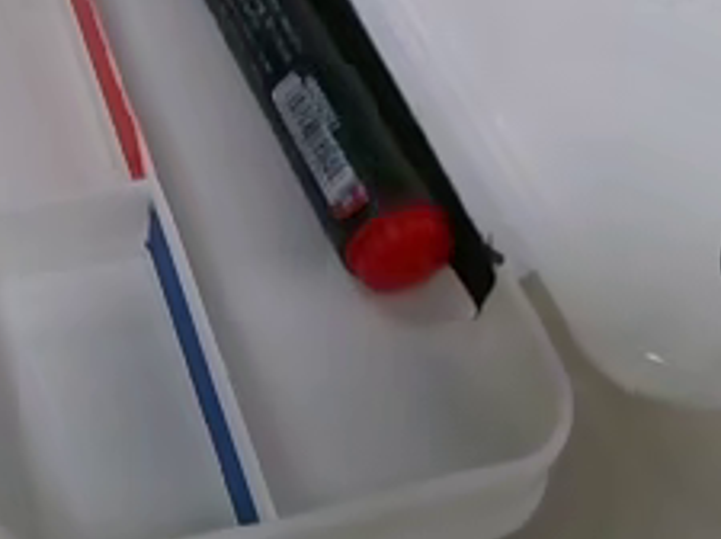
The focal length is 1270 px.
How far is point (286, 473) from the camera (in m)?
0.180
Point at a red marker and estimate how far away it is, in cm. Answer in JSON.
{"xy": [376, 213], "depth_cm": 18.6}
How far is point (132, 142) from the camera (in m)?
0.209
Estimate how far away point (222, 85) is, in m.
0.239
